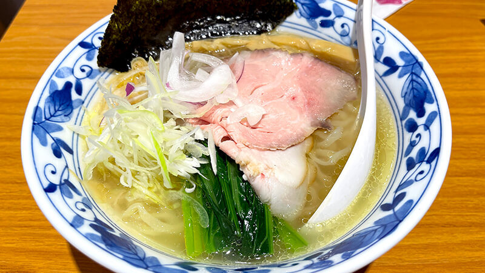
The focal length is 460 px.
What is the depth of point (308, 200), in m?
0.210
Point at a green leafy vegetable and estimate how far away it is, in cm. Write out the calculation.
Position in the image: (234, 215)
Endpoints: (194, 179), (294, 251)
Apparent span = √((294 − 194)² + (251 − 179)²) = 123 px
True span ≈ 5.3 cm
Depth = focal length × true span ÷ apparent span = 460 × 5.3 ÷ 123 = 19.8 cm
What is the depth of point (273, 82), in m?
0.238
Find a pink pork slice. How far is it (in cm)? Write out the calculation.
Position in the image: (280, 122)
Endpoints: (257, 194), (300, 53)
Apparent span = √((300 − 257)² + (194 − 53)²) = 147 px
True span ≈ 7.2 cm
Depth = focal length × true span ÷ apparent span = 460 × 7.2 ÷ 147 = 22.5 cm
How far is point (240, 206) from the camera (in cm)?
20.1
